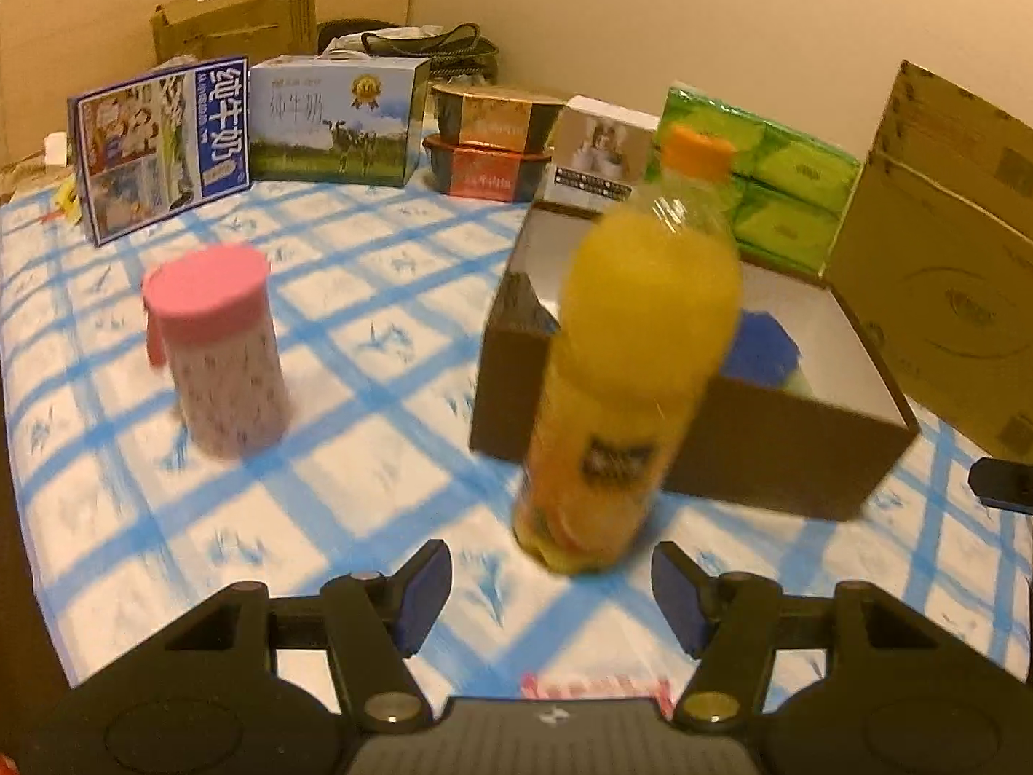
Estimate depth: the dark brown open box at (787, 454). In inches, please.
14.9 in
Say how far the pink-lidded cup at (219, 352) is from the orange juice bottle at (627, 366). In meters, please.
0.253 m
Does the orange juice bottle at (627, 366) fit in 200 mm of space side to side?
yes
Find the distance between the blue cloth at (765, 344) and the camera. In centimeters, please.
44.1 cm
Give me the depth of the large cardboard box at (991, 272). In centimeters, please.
47.3 cm
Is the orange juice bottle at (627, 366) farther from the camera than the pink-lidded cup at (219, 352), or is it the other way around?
the pink-lidded cup
